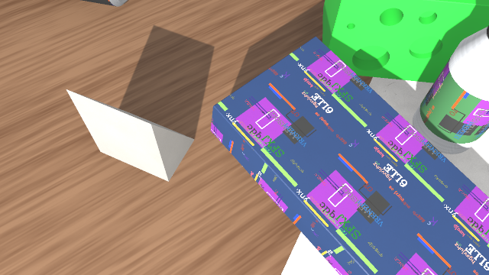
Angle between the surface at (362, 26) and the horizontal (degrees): 90°
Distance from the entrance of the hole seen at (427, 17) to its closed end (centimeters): 0.7 centimeters
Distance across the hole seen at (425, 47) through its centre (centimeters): 2.3 centimeters
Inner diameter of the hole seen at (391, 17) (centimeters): 1.6 centimeters
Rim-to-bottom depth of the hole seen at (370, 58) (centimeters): 1.1 centimeters
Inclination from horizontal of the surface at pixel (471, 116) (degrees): 90°
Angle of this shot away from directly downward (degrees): 32°
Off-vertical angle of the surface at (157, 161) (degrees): 0°
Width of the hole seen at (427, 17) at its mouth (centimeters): 1.1 centimeters
